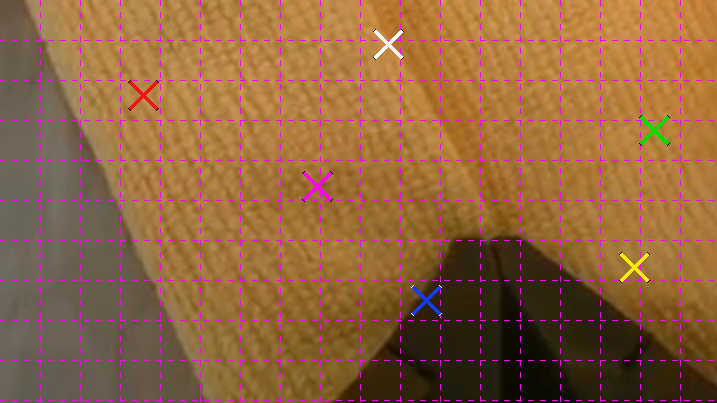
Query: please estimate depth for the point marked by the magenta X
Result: approximately 103 millimetres
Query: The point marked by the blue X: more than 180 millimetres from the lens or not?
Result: no
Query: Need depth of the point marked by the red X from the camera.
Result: approximately 105 millimetres
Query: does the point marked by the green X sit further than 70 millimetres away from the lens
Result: yes
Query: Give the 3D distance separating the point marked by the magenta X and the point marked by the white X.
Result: approximately 21 millimetres
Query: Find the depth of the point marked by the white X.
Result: approximately 107 millimetres
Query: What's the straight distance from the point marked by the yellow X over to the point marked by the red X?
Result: approximately 66 millimetres
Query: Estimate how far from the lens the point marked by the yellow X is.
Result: approximately 102 millimetres
